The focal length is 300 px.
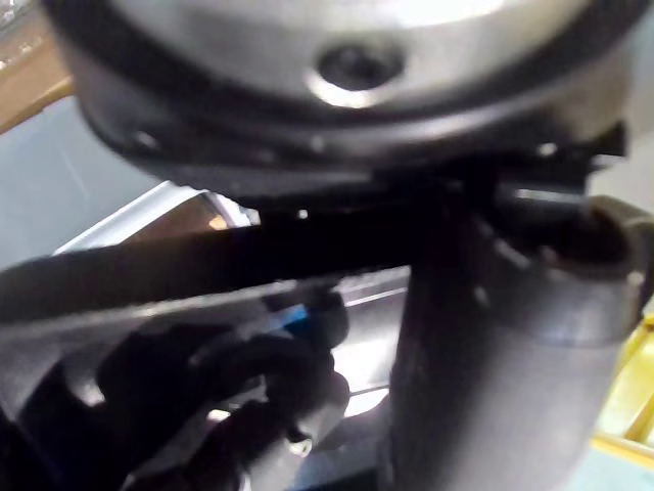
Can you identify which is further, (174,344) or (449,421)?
(174,344)

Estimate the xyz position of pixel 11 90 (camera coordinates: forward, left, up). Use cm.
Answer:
(45.0, 50.1, 26.0)

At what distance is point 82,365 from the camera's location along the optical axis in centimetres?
7.9

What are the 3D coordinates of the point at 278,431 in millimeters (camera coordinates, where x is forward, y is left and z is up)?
(94, 19, -52)

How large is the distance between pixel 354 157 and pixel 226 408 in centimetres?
8.9

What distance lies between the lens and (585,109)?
47 mm

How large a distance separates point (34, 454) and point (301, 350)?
0.074m

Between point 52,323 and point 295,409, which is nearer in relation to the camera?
point 52,323

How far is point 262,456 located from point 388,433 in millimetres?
38

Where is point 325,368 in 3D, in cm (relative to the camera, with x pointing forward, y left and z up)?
(10.2, 0.5, -3.6)

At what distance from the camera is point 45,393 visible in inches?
3.03

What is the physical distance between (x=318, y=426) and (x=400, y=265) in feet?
0.192

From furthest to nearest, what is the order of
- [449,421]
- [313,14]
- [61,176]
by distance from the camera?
[61,176] → [449,421] → [313,14]

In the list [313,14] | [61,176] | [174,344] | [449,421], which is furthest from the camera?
[61,176]

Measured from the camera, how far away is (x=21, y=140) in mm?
416

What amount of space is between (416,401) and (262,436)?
52 mm

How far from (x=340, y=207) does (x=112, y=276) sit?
5.8cm

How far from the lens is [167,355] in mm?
87

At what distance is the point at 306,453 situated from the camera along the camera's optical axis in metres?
0.095

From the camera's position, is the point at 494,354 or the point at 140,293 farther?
the point at 140,293

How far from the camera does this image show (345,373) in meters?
0.107

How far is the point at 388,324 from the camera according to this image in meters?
0.100

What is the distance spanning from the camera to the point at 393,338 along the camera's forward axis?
4.02 inches
